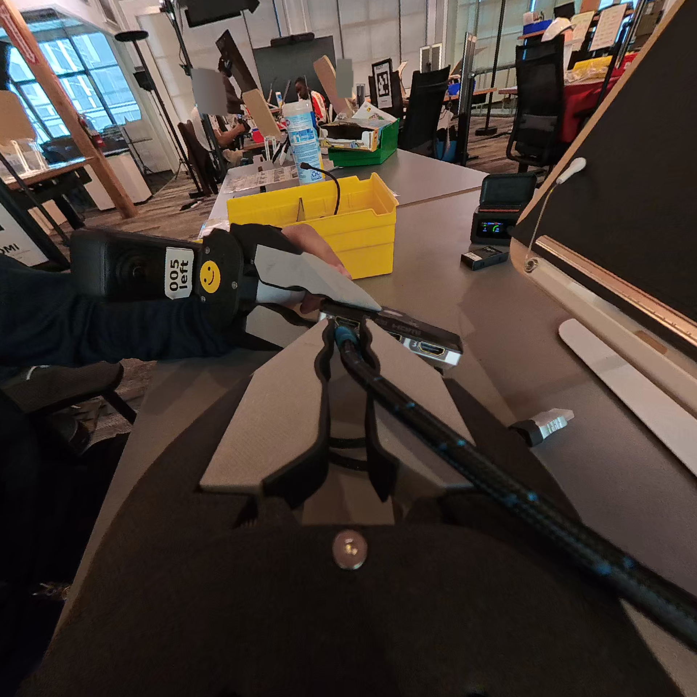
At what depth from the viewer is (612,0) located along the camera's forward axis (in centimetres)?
460.1

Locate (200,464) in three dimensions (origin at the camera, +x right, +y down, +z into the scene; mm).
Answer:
(-34, 27, 68)

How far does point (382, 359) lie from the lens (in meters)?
0.104

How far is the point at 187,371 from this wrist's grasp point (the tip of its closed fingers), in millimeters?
277

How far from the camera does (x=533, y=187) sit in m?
0.447

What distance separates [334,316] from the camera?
177mm

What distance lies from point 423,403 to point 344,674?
2.31 inches

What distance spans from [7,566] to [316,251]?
39.6 cm

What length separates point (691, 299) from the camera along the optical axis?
0.523 feet

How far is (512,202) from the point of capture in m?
0.467

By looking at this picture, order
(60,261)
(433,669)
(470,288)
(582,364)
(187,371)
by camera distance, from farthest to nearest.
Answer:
(60,261)
(470,288)
(187,371)
(582,364)
(433,669)

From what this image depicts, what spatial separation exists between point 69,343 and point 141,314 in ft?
0.292

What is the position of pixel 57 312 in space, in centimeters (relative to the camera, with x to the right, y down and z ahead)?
(-32.2, -4.0, 32.4)

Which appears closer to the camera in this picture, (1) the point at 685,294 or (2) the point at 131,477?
(1) the point at 685,294

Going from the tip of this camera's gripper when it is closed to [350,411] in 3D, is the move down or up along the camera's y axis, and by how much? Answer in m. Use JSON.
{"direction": "down", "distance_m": 0.072}

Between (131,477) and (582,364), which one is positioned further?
(582,364)

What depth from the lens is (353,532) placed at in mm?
52

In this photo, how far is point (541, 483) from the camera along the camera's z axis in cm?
6.5

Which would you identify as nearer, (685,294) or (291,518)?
(291,518)

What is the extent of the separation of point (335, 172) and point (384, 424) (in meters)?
1.195

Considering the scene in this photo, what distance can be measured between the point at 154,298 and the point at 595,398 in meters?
0.357

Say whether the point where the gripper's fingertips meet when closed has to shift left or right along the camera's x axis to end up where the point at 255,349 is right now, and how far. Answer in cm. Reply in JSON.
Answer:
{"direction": "left", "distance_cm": 7.2}

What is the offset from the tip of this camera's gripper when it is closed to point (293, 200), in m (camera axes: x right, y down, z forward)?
(-0.102, -0.264, 0.396)

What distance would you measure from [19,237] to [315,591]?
819 mm

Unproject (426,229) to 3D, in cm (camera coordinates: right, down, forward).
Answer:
(15.0, -22.9, 56.4)

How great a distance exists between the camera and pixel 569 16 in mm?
3612

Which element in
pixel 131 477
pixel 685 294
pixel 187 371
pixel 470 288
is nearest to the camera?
pixel 685 294
